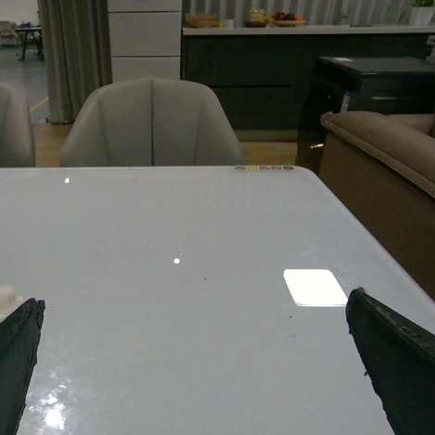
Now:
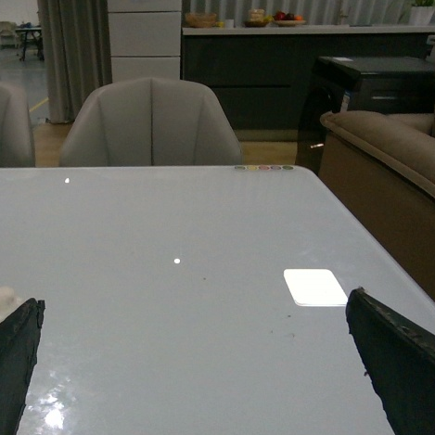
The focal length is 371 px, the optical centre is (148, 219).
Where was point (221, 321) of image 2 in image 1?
[221, 321]
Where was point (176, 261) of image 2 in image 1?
[176, 261]
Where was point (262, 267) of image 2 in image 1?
[263, 267]
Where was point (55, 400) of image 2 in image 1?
[56, 400]
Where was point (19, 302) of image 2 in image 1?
[20, 302]
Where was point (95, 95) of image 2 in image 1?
[96, 96]
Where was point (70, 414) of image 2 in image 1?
[71, 414]
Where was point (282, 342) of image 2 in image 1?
[283, 343]
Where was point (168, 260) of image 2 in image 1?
[168, 260]
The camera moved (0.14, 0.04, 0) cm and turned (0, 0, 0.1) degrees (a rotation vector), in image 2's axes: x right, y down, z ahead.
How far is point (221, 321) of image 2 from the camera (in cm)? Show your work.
Same point in image 1: (221, 321)
Lens distortion: small
Without the rotation = (221, 321) rotated by (0, 0, -0.1) degrees = (221, 321)
Parallax in x = 221 - 221 = 0 px, too small to triangulate
Depth by eye: about 45.0 cm
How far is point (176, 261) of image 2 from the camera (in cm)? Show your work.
Same point in image 1: (176, 261)
Lens distortion: small
Without the rotation = (176, 261) rotated by (0, 0, -0.1) degrees = (176, 261)
Parallax in x = 176 - 176 = 0 px, too small to triangulate
Depth by eye: about 56.1 cm
